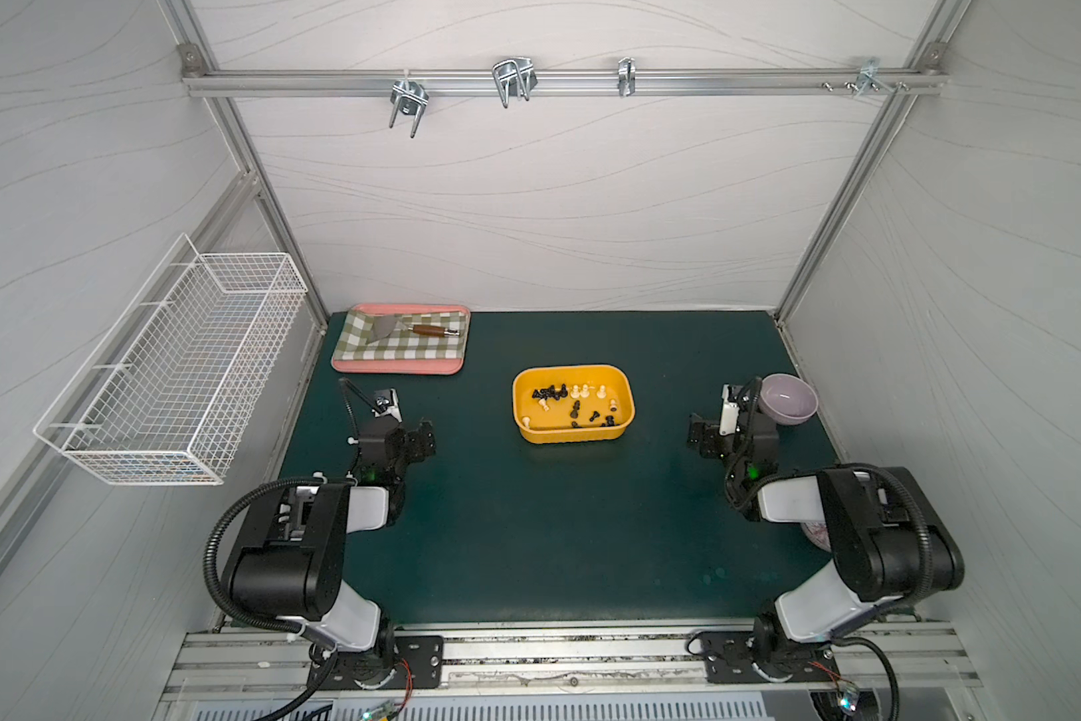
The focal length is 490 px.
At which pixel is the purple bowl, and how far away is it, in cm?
(783, 399), 104.9 cm
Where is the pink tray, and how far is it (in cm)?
(435, 366), 112.8 cm
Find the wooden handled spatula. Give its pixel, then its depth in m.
(383, 326), 1.204 m
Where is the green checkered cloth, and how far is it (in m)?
(354, 342), 1.170 m
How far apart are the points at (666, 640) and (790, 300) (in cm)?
85.2
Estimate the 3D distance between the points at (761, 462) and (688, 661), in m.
0.333
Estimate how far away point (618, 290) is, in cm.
123.3
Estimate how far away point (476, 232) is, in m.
1.090
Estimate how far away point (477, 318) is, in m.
1.229
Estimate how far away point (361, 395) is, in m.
0.797
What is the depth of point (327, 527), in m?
0.484
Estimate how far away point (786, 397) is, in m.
1.051
